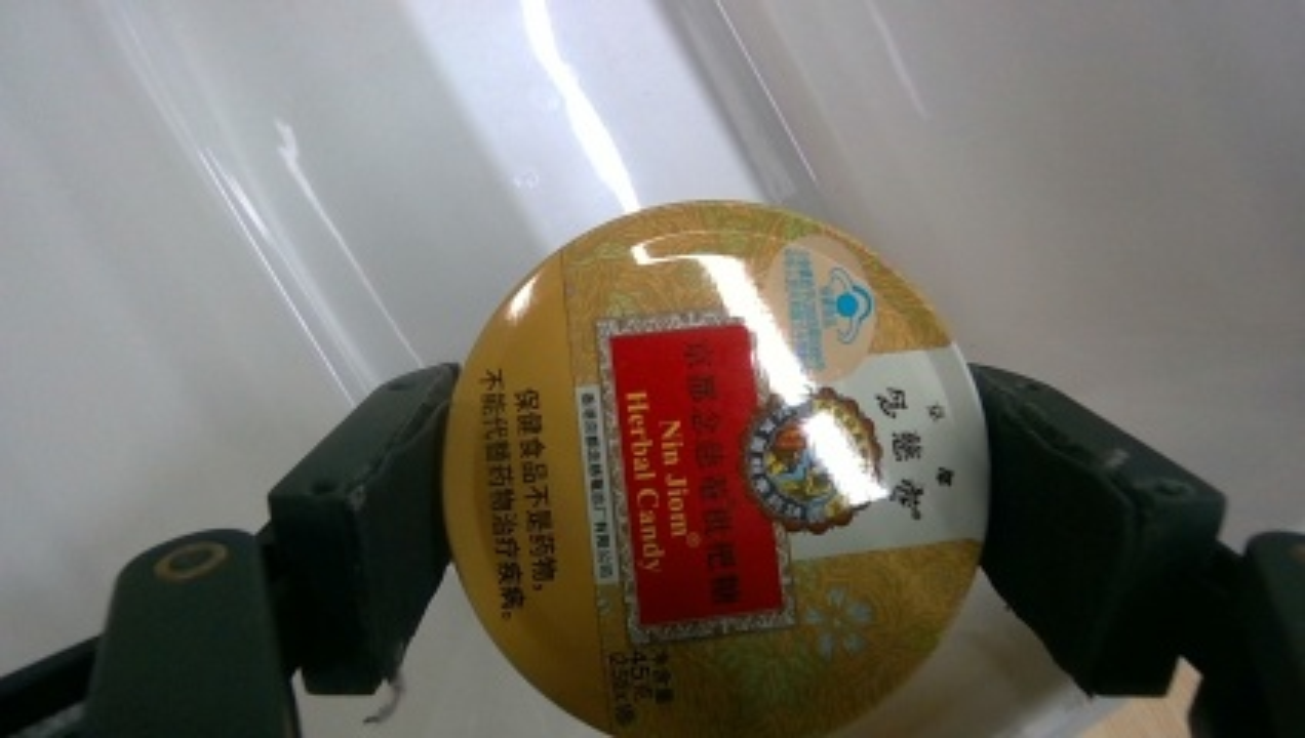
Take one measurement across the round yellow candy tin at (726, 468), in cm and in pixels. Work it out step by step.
True size ≈ 6.2 cm
Edge pixels: (447, 468), (986, 468)
Size in pixels = 986 − 447 = 539 px
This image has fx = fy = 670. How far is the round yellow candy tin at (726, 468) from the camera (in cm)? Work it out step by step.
Distance from the camera = focal length × true size / size in pixels = 670 × 6.2 / 539 = 7.7 cm
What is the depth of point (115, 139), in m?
0.177
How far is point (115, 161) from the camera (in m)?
0.177
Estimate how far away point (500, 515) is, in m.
0.075
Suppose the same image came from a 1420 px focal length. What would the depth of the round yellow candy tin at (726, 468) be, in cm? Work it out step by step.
Distance from the camera = focal length × true size / size in pixels = 1420 × 6.2 / 539 = 16.3 cm
